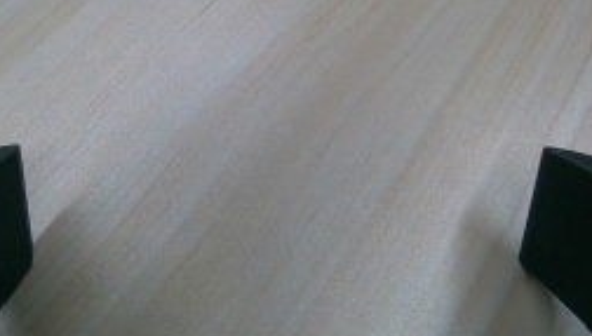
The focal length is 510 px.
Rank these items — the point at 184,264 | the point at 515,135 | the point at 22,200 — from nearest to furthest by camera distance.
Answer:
the point at 22,200 < the point at 184,264 < the point at 515,135

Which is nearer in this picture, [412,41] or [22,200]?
[22,200]

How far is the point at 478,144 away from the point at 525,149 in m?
0.01

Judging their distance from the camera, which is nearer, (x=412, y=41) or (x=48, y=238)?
(x=48, y=238)

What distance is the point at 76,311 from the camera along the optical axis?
93 millimetres

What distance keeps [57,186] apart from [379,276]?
0.222 ft

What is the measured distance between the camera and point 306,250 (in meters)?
0.10

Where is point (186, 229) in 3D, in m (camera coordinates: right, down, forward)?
(-0.022, 0.012, 0.102)

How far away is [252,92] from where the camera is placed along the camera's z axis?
0.380 feet

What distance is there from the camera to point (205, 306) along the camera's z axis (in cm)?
9.7

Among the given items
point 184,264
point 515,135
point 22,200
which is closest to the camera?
point 22,200

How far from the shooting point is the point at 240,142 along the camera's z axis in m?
0.11

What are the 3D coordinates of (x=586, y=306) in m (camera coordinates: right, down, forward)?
(0.043, 0.021, 0.085)

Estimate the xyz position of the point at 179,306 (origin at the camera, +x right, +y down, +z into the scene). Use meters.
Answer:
(-0.022, 0.026, 0.096)

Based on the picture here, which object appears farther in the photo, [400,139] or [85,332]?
[400,139]

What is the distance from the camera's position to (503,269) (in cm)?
10.7

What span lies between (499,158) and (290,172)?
0.05 metres

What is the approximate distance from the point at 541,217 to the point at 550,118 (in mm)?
41

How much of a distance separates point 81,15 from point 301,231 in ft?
0.25

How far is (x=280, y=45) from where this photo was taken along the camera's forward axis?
0.12 metres

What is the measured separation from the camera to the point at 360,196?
0.359ft

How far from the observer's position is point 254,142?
0.365ft
